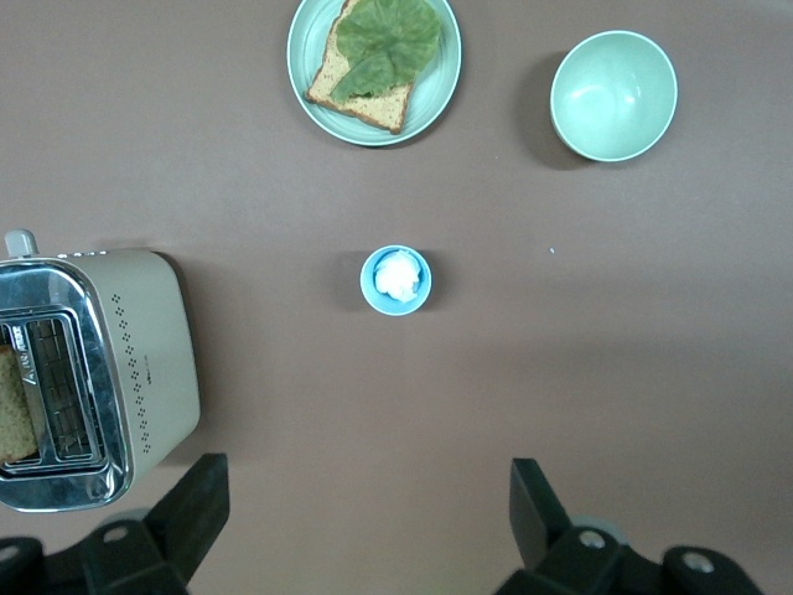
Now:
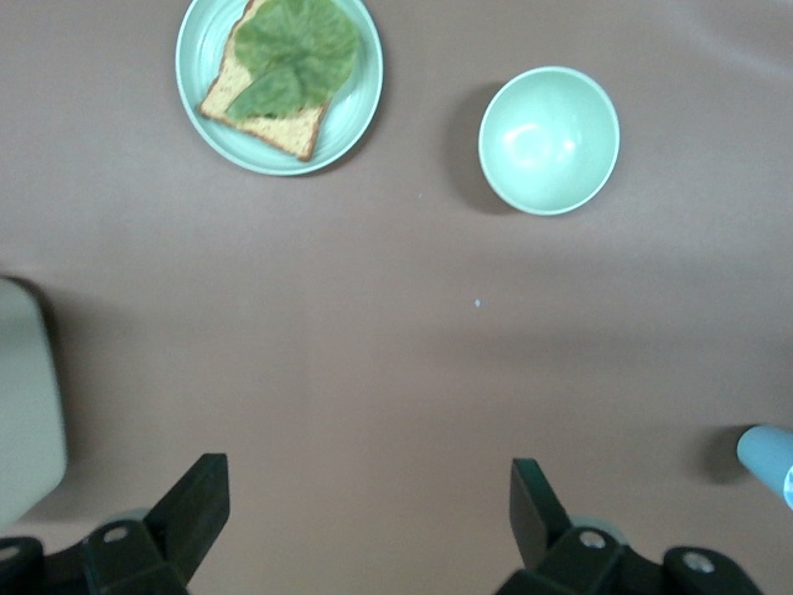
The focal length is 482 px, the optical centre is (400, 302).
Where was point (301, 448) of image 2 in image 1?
[400, 390]
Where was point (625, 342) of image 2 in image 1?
[692, 279]
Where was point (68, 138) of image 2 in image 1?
[197, 129]
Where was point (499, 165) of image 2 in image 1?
[568, 123]
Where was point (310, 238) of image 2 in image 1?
[402, 201]
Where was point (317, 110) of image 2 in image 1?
[406, 88]
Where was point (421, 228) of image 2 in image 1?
[499, 186]
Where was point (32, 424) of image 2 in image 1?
[179, 371]
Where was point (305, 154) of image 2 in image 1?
[397, 126]
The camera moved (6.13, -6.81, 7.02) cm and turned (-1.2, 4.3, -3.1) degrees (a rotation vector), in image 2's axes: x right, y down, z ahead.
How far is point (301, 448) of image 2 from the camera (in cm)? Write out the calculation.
Match in image 1: (400, 390)
Lens distortion: small
Corrected for the turn = (400, 390) rotated by (1.2, -4.3, 3.1) degrees = (359, 379)
Parallax in y = 379 − 448 = -69 px
Pixels from centre = 379 − 302 = 77 px
Depth = (focal length × move down − pixels from centre × move ahead) ÷ parallax = (482 × (-6.81) − 77 × 7.02) ÷ (-69) = (-3282.42 − 540.54) ÷ (-69) = -3822.96 ÷ (-69) = 55.4 cm
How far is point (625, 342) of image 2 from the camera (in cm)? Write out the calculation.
Match in image 1: (692, 279)
Lens distortion: small
Corrected for the turn = (692, 279) rotated by (1.2, -4.3, 3.1) degrees = (646, 284)
Parallax in y = 284 − 342 = -58 px
Pixels from centre = 284 − 302 = -18 px
Depth = (focal length × move down − pixels from centre × move ahead) ÷ parallax = (482 × (-6.81) − (-18) × 7.02) ÷ (-58) = (-3282.42 − (-126.36)) ÷ (-58) = -3156.06 ÷ (-58) = 54.4 cm
